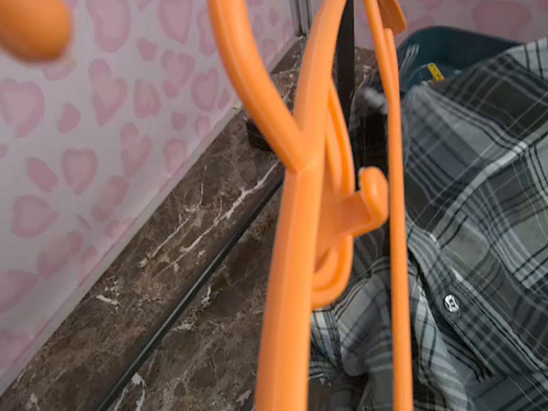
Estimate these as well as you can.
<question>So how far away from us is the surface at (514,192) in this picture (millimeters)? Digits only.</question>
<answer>341</answer>
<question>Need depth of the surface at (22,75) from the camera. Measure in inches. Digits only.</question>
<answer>19.2</answer>
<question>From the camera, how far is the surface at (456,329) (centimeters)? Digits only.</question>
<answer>31.9</answer>
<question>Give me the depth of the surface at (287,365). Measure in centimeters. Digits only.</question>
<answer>6.9</answer>
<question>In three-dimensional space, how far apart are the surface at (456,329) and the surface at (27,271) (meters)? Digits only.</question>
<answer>0.540</answer>
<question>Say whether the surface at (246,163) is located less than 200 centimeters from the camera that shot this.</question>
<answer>yes</answer>
